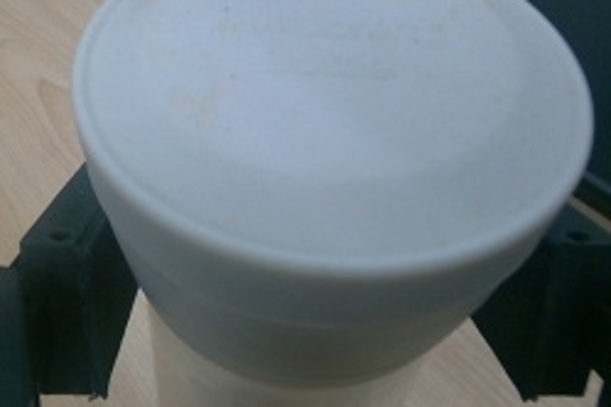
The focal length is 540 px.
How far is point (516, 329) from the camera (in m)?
0.079
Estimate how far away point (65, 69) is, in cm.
26.8
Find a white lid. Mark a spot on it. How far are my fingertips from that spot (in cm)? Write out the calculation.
Where the fingertips would meet: at (289, 178), depth ≈ 11.2 cm
White lid: at (332, 104), depth ≈ 6.0 cm
Ahead = object depth - fingertip depth = 6.0 - 11.2 = -5.2 cm
Right of the fingertips ≈ 0.1 cm
Down from the fingertips ≈ -1.1 cm
Straight-line distance = √(ahead² + right² + down²) = √((-5.2)² + 0.1² + (-1.1)²) = 5.3 cm
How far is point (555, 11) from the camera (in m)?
0.282
